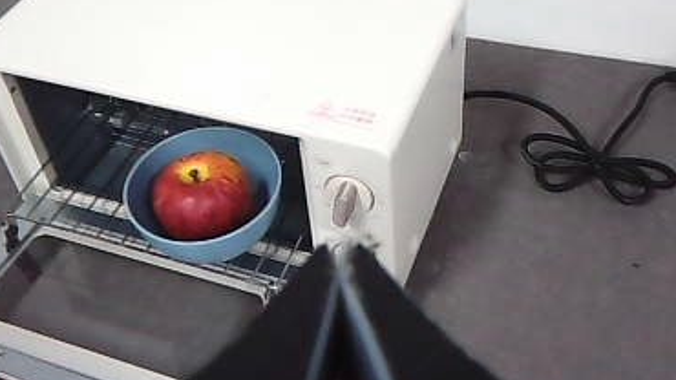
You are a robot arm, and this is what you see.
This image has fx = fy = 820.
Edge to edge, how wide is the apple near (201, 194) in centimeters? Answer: 7.4 cm.
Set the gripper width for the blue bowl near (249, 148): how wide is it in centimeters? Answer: 11.5 cm.
